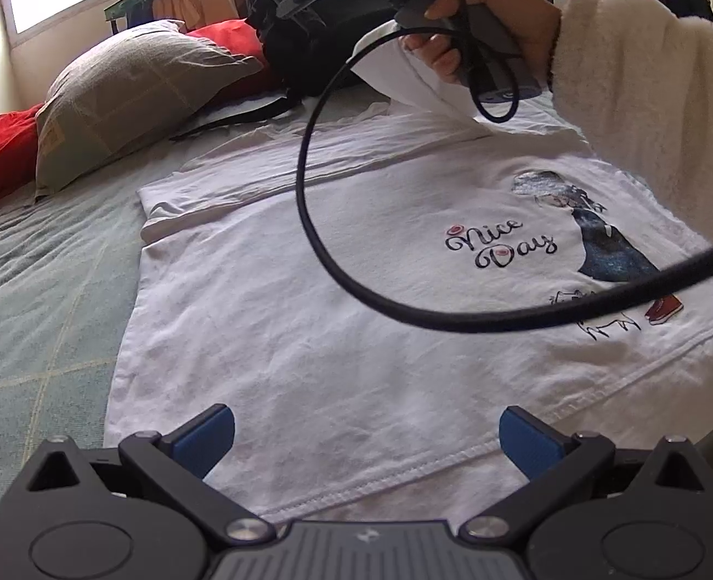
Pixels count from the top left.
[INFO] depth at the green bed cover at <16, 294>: 0.31 m
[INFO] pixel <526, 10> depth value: 0.20 m
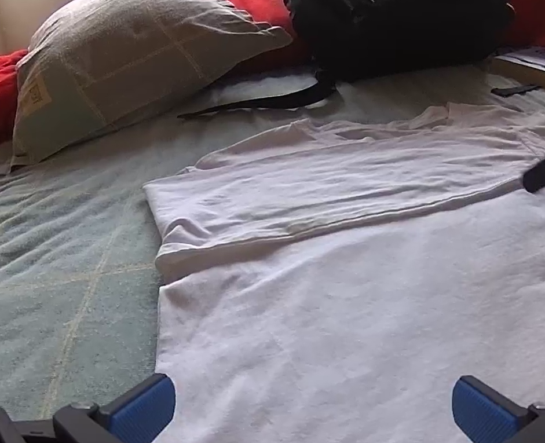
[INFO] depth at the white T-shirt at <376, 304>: 0.24 m
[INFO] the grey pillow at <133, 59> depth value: 0.59 m
